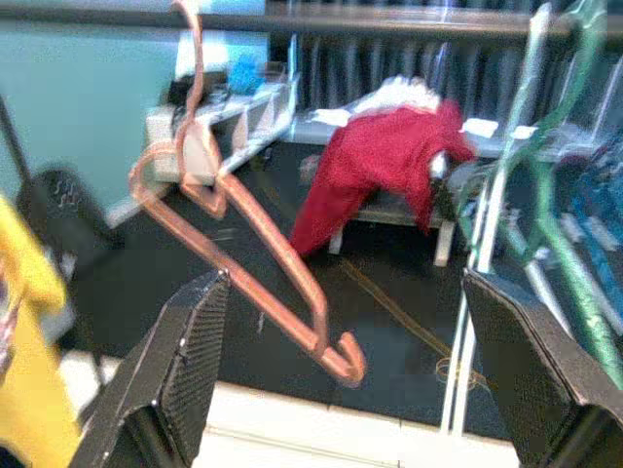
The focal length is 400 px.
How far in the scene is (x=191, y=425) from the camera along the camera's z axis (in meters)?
0.08

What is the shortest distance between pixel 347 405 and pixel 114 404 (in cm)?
102.3

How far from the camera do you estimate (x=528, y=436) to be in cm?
8.0

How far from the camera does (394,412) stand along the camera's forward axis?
3.205ft

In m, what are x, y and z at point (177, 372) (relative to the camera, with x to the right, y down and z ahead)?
(-0.025, 0.027, 0.074)

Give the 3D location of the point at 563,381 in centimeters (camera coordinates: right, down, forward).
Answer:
(4.4, 2.7, 6.9)

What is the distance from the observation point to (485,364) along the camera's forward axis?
98 mm

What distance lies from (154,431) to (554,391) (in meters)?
0.07

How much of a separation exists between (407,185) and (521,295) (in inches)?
50.05

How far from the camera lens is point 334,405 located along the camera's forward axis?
1.00m

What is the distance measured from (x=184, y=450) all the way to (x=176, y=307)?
29mm

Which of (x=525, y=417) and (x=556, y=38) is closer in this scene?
(x=525, y=417)

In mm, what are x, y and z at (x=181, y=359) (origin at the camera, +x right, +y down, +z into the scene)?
(-25, 25, 77)

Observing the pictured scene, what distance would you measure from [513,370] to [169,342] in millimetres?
71

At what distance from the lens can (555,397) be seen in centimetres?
7.0

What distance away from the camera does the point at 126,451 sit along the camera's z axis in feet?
0.22

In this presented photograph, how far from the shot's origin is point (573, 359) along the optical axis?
7.3cm

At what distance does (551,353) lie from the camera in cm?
7.4

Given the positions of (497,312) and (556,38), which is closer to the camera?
(497,312)

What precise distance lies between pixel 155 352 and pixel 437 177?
128.6 centimetres
